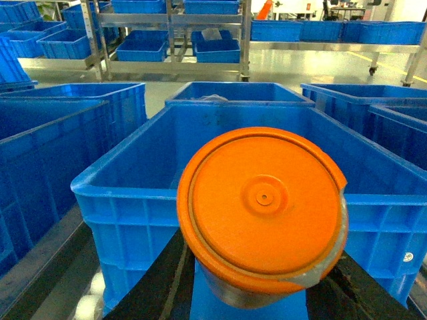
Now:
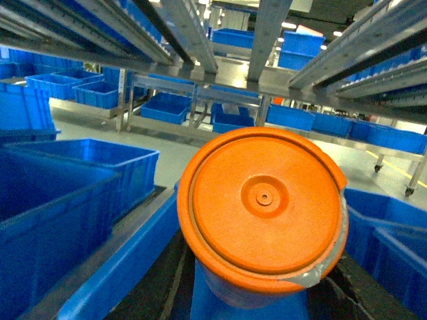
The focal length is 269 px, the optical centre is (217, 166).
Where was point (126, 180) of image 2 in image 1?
[117, 112]
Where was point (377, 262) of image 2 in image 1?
[374, 136]
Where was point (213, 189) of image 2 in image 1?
moved
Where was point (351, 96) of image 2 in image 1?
out of view
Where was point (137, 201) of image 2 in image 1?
hidden
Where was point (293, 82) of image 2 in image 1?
out of view
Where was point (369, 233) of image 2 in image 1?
[364, 111]
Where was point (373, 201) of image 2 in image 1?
[368, 92]
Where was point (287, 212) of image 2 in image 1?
moved
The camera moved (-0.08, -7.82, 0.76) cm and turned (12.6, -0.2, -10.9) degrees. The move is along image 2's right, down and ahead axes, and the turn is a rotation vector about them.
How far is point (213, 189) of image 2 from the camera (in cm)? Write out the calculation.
Same point in image 1: it moved, so can't triangulate
Depth: about 6.8 cm
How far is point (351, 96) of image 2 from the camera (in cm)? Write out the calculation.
Same point in image 1: out of view, so can't triangulate
Depth: about 84.2 cm
